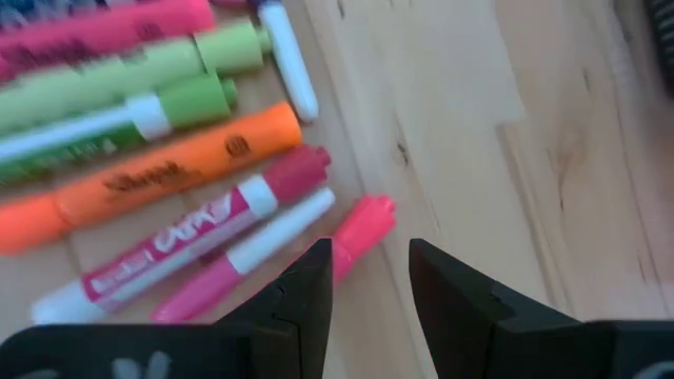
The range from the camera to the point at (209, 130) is 14.6 cm.
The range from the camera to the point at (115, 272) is 12.4 cm.
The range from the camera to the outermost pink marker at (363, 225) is 14.6 cm.
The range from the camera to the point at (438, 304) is 8.1 cm.
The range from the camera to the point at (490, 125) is 17.7 cm.
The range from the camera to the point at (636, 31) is 19.9 cm.
